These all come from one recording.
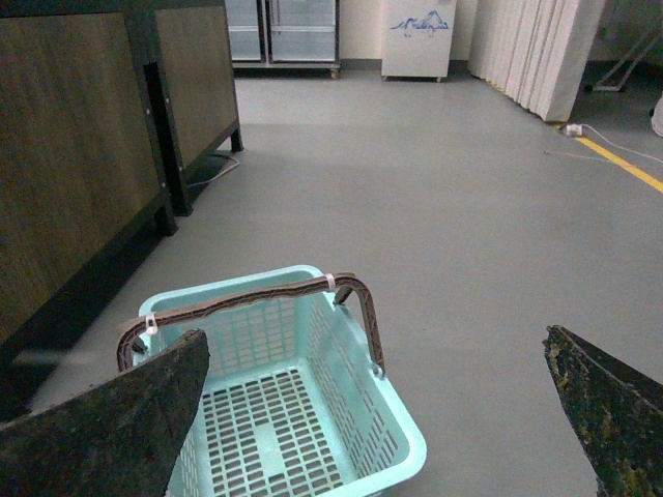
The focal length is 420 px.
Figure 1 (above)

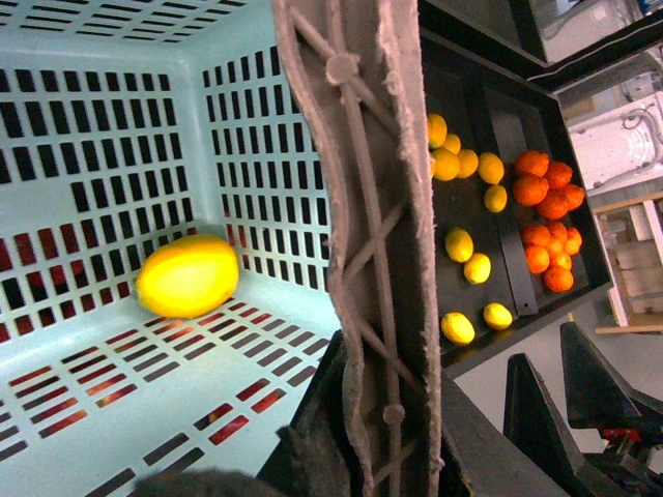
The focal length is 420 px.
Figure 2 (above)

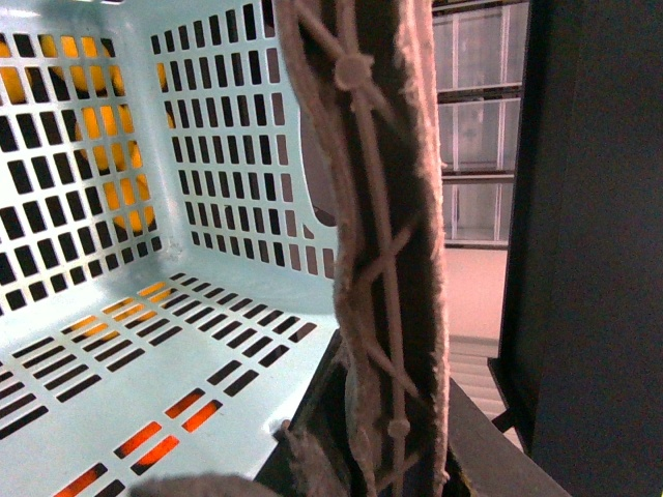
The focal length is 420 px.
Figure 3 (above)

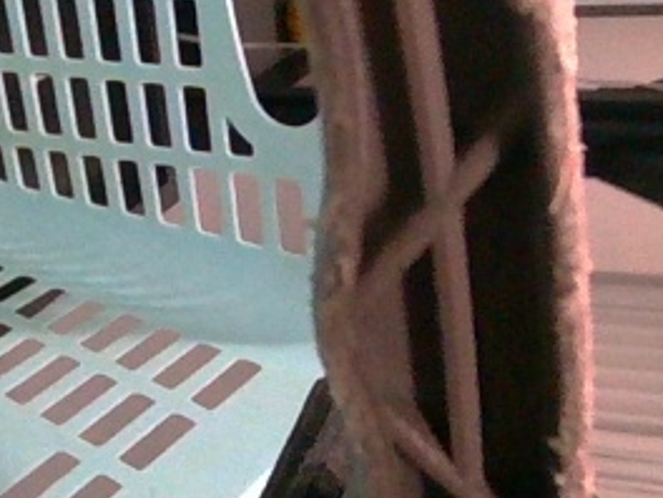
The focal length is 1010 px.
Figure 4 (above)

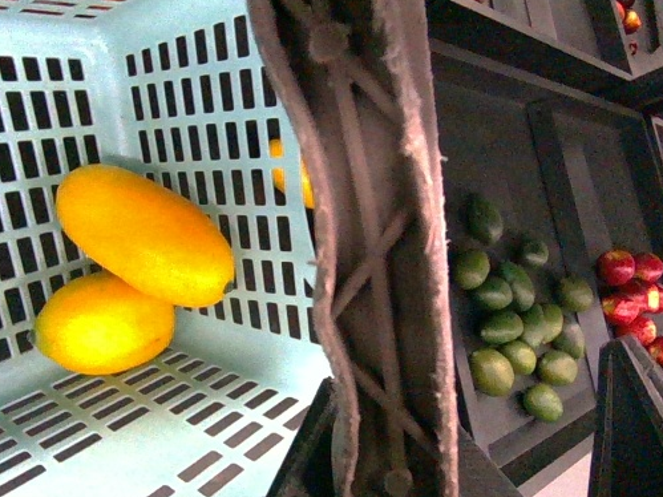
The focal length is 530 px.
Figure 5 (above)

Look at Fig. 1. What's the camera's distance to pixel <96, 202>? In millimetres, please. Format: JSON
{"estimate_mm": 869}
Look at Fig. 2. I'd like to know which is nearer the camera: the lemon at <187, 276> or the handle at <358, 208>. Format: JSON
{"estimate": "handle"}
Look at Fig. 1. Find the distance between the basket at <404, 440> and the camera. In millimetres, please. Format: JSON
{"estimate_mm": 423}
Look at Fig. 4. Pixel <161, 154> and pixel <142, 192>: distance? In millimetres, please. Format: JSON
{"estimate_mm": 18}
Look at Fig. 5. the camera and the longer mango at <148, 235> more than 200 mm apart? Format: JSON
{"estimate": true}
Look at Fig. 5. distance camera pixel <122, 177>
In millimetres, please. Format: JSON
{"estimate_mm": 291}
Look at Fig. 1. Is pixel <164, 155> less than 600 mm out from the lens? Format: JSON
{"estimate": false}
